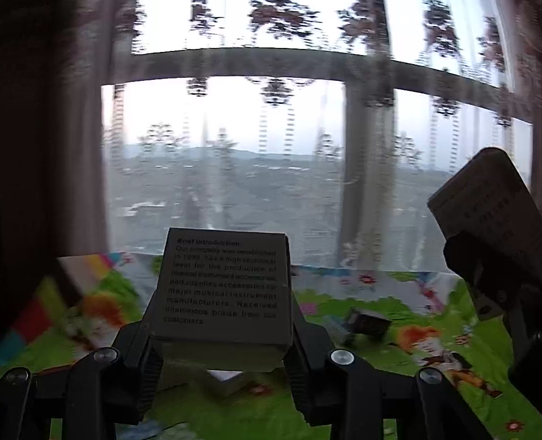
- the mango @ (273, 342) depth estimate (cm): no mango in this image
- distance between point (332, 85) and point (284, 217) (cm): 34.3
